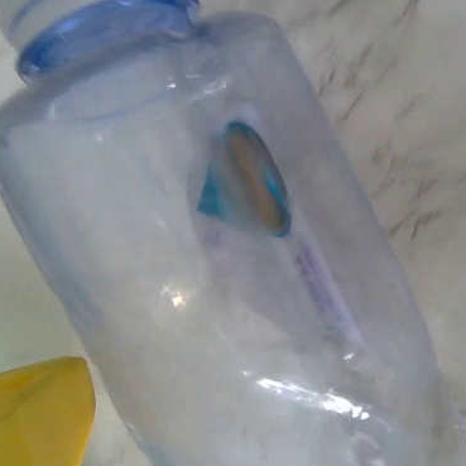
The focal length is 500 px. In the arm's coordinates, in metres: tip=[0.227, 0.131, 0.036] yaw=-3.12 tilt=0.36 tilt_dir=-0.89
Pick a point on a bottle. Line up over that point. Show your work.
Bottle: pixel (287, 311)
Going straight down, the gripper lands at: (328, 321)
Offset right in the image ≈ -0.010 m
Offset up in the image ≈ 0.002 m
Image right, in the arm's axes = (cos(yaw), sin(yaw)) = (cos(-3.12), sin(-3.12)) = (-1.000, -0.022)
Image up, in the arm's axes = (-sin(yaw), cos(yaw)) = (0.022, -1.000)
Move = offset right × image right + offset up × image up = -0.010 × (-1.000, -0.022) + 0.002 × (0.022, -1.000) = (0.010, -0.002) m
Goal = tip + move = (0.227, 0.131) + (0.010, -0.002) = (0.237, 0.129) m
Length of the move = √(0.010² + (-0.002)²) = 0.010 m
Lined up already (within 0.02 m)? 0.010 < 0.02, so yes
